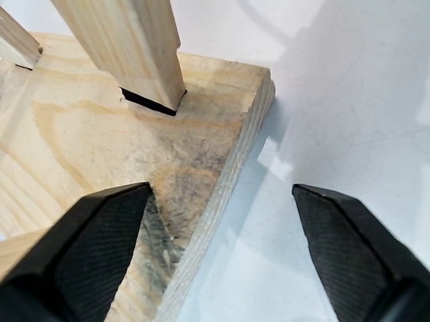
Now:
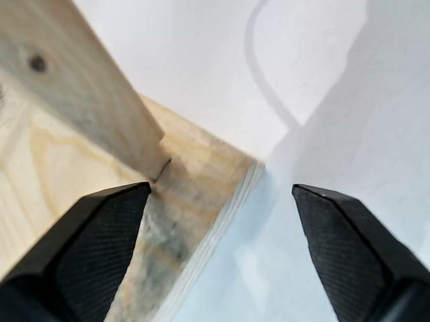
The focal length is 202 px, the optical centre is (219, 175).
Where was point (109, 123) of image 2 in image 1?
moved
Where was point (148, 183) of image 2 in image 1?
on the gripper
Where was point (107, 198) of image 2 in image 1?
on the gripper
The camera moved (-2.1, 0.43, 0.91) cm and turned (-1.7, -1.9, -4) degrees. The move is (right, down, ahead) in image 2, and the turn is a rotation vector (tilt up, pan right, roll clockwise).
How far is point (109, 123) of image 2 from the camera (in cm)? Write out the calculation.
In image 1: it moved, so can't triangulate
Estimated depth ≈ 7.3 cm
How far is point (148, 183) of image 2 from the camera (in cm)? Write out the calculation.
In image 1: it moves with the camera, so can't triangulate
Estimated depth ≈ 9.9 cm
